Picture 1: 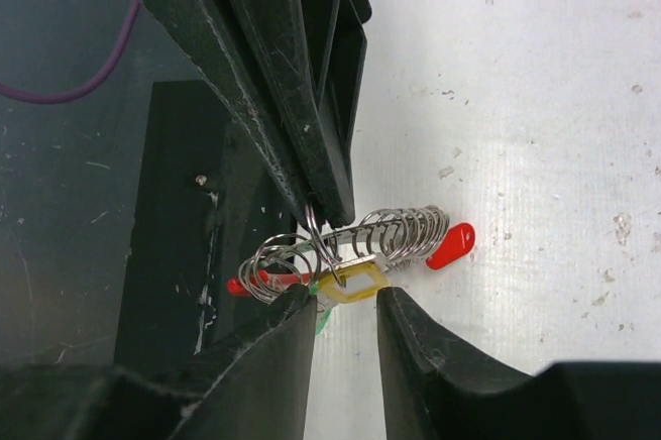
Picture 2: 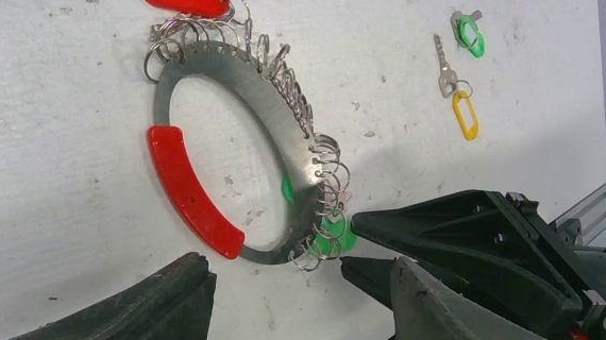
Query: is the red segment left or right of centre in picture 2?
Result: left
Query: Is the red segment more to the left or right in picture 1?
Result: right
